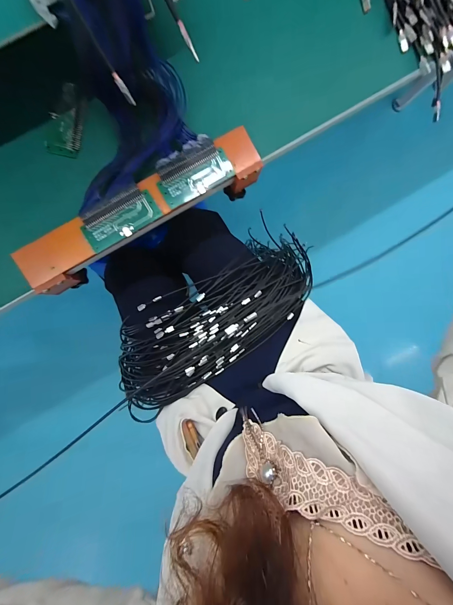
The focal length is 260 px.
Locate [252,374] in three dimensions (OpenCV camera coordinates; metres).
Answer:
(0.041, 0.115, 0.410)

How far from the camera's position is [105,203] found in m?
0.321

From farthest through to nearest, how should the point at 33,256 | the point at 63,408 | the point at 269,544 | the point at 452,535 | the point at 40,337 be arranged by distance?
the point at 63,408
the point at 40,337
the point at 33,256
the point at 269,544
the point at 452,535

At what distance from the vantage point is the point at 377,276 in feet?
1.940

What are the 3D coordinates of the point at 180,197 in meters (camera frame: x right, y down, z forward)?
(-0.060, -0.137, 0.337)

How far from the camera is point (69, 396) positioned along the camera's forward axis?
147.7 centimetres

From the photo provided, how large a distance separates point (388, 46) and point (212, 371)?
55.1 cm

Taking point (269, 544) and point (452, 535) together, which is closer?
point (452, 535)

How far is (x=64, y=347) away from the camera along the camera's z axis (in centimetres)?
140.1

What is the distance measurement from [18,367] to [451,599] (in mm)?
1559

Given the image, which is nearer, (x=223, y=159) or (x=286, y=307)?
(x=223, y=159)

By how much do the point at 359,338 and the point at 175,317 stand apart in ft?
1.490

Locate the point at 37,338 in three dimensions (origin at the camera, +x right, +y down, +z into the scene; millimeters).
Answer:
(-920, 176, 1258)

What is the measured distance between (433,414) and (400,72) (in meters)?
0.470

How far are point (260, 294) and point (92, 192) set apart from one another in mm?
297

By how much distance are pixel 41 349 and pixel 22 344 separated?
0.105 meters

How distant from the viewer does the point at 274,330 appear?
469mm

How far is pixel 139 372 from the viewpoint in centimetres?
50.2

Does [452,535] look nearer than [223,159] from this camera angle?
Yes

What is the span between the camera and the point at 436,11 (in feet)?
1.110

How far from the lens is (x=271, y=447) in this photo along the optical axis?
0.771 feet

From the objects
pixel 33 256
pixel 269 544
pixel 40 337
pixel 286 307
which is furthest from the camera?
pixel 40 337

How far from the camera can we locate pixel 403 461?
0.582 feet
